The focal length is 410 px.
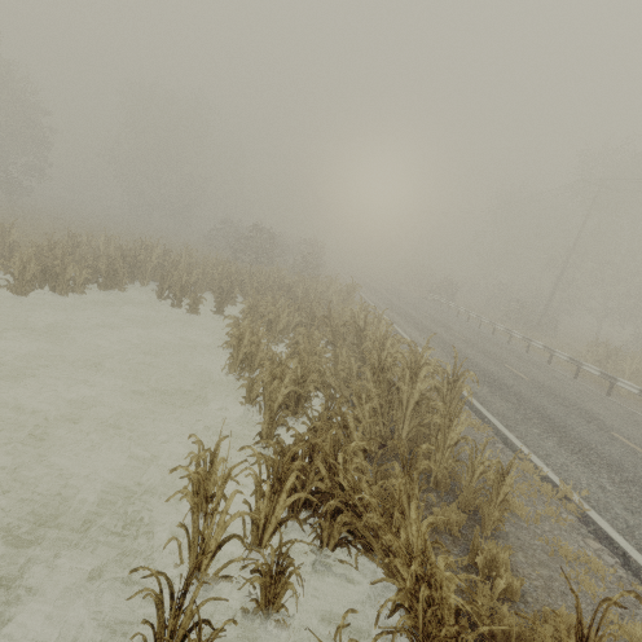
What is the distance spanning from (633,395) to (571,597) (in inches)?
652

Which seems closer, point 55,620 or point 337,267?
point 55,620

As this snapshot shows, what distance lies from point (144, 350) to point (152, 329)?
213 cm

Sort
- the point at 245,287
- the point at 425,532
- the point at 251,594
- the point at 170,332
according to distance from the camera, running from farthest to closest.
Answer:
the point at 245,287, the point at 170,332, the point at 251,594, the point at 425,532

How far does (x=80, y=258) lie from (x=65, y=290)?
3.06 metres

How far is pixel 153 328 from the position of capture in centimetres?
1420

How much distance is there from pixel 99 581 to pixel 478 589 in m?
4.21

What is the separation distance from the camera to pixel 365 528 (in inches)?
210

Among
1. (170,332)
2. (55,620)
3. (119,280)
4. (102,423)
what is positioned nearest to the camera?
(55,620)

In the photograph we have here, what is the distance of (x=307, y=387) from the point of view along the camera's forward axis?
353 inches

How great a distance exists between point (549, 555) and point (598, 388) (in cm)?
1551

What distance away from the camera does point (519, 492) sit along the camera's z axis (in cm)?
802

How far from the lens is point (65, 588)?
184 inches

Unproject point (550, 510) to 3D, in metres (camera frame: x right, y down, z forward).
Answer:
(3.75, 3.08, 7.45)

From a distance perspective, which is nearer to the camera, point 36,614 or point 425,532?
point 425,532

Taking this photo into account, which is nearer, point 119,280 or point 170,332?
point 170,332

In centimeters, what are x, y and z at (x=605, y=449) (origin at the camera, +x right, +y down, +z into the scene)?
(665, 297, 1064)
